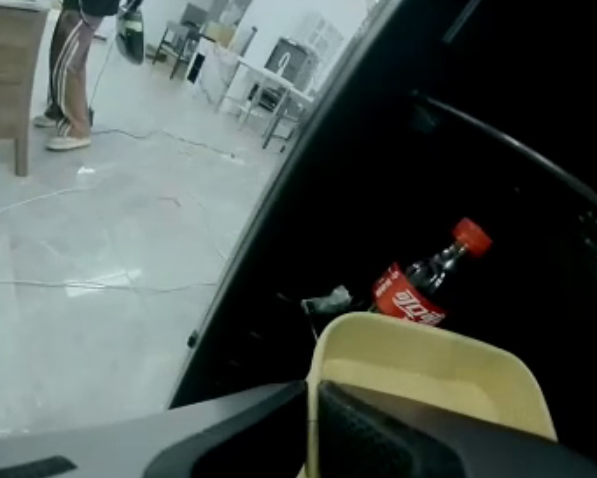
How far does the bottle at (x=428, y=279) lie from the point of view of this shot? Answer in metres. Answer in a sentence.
The bottle at (x=428, y=279) has a depth from the camera of 0.173 m.
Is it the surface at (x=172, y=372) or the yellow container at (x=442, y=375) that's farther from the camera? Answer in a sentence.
For the surface at (x=172, y=372) versus the yellow container at (x=442, y=375), the deeper object is the surface at (x=172, y=372).
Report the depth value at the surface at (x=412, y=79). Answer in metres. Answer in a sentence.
Looking through the camera, the surface at (x=412, y=79) is about 0.145 m away.
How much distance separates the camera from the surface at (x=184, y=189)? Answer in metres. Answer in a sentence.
In this image, the depth of the surface at (x=184, y=189) is roughly 1.566 m.
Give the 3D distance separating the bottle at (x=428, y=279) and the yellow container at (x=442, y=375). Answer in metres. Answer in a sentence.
Taking depth into account, the bottle at (x=428, y=279) and the yellow container at (x=442, y=375) are 0.067 m apart.
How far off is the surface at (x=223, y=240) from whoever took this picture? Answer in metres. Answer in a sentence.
The surface at (x=223, y=240) appears at a camera distance of 1.387 m.
